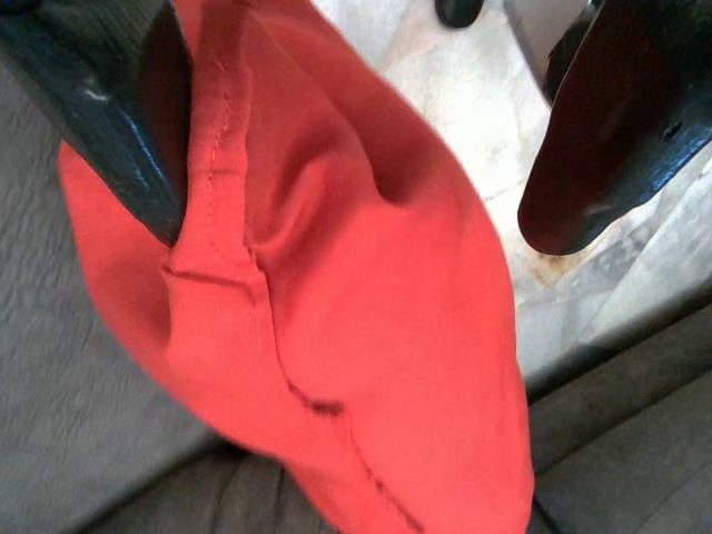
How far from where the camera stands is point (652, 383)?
909 millimetres

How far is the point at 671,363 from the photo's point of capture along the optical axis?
925 mm

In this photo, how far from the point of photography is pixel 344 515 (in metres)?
0.17

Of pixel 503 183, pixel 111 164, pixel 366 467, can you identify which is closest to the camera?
pixel 111 164

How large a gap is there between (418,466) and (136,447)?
140 mm

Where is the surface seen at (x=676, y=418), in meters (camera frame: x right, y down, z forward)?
(0.594, 0.284, 0.825)

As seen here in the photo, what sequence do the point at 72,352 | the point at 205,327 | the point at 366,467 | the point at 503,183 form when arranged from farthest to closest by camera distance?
1. the point at 503,183
2. the point at 72,352
3. the point at 366,467
4. the point at 205,327

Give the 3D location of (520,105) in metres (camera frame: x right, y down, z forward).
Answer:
(0.252, -0.255, 0.691)

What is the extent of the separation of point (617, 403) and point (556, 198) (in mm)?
992

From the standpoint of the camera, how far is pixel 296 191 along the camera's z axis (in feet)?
0.28

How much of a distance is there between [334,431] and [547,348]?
1017 millimetres

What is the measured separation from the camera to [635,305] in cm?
105.0

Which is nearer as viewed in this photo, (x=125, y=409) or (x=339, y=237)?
(x=339, y=237)

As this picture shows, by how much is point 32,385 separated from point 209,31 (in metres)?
0.16

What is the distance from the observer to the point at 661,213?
3.021 feet

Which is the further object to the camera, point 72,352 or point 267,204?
point 72,352

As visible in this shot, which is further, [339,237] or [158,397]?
[158,397]

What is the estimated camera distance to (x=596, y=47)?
6.6cm

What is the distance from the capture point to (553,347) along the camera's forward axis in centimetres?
102.6

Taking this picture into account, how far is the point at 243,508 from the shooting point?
201 mm

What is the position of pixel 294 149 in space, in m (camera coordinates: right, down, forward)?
(-0.013, -0.024, 0.089)

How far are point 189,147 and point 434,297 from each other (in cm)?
8.5

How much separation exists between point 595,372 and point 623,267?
9.38 inches
